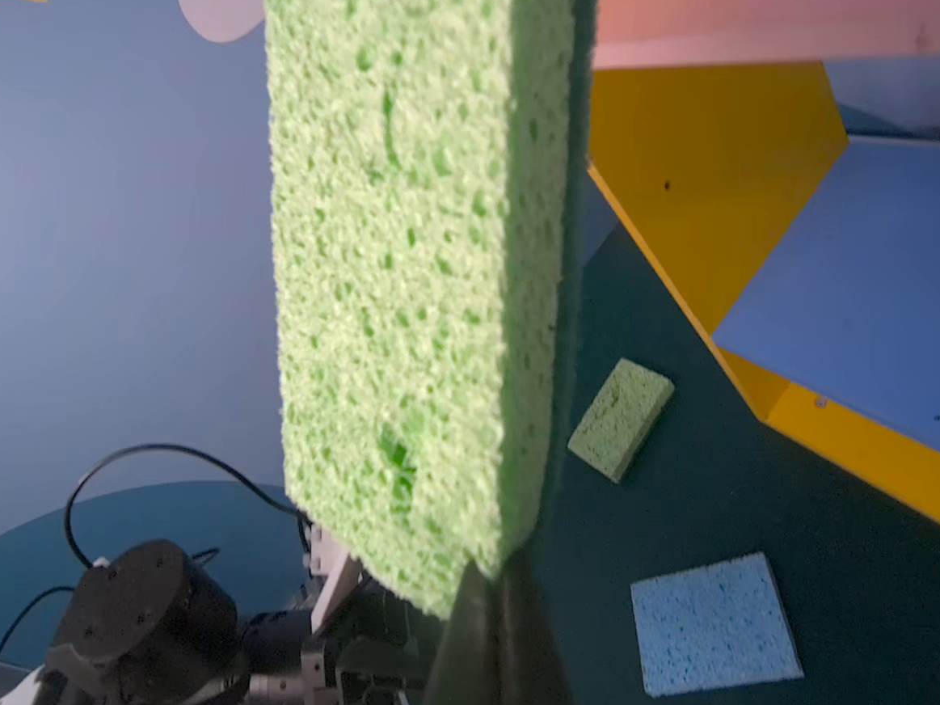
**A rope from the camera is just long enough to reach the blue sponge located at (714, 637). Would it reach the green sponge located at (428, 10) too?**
yes

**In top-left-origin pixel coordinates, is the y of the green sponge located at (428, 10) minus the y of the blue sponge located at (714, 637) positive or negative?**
negative

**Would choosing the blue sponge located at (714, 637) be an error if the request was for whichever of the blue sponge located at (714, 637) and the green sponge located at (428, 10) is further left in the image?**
yes

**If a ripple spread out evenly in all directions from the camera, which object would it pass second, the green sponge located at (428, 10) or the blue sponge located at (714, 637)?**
the blue sponge

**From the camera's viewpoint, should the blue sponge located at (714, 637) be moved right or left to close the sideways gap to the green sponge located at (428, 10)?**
left

